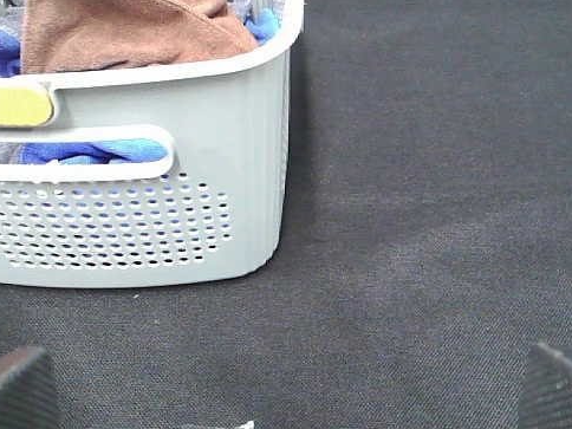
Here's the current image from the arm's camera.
Using the camera on my hand, how far up or down is the reddish-brown towel at (x=128, y=25) from where I point? 6.2 centimetres up.
Q: how far are the fingertips from the grey perforated basket at (x=116, y=202)? Approx. 24.7 centimetres.
Could you estimate how far the reddish-brown towel at (x=128, y=25) is from the camera? Approx. 47.2 centimetres.
